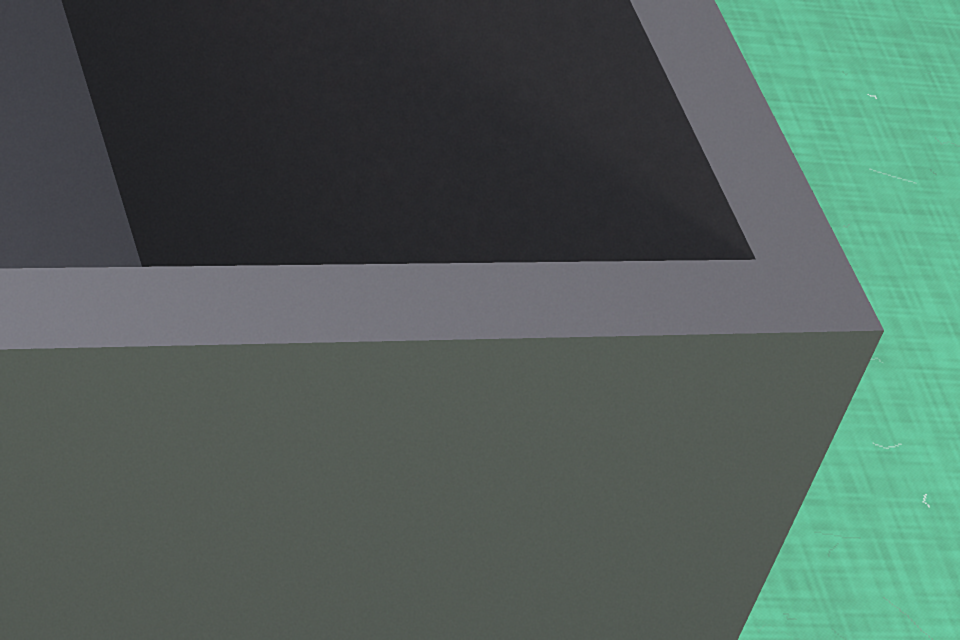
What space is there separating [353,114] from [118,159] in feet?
0.416

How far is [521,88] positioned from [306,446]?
9.1 centimetres

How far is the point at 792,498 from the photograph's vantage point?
1.181 feet

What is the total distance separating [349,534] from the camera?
34.2cm

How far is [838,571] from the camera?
56.3 cm

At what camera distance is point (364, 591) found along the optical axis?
1.148 ft

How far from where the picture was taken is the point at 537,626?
1.194 ft

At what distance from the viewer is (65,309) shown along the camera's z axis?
1.027 feet

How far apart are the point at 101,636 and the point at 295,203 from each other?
157 millimetres

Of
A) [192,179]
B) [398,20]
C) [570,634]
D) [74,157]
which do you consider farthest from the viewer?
[74,157]

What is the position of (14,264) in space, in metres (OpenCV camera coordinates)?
(-0.082, -0.010, 0.561)

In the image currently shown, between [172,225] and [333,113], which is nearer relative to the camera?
[333,113]

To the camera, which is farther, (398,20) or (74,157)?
(74,157)

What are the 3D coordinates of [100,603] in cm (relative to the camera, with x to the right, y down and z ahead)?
(-4.0, 3.0, 33.9)

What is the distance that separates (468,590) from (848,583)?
217 mm

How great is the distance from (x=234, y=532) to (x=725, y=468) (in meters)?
0.056

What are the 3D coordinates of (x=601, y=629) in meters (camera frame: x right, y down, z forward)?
(0.014, 0.036, 0.368)

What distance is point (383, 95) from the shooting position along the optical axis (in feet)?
1.486

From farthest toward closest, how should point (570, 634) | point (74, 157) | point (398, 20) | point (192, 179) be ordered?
point (74, 157) → point (192, 179) → point (398, 20) → point (570, 634)

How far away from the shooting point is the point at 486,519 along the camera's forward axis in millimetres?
347

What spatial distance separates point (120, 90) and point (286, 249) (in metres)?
0.098

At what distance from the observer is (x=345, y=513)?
0.339 metres

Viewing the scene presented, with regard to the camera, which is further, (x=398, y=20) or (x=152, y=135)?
(x=152, y=135)
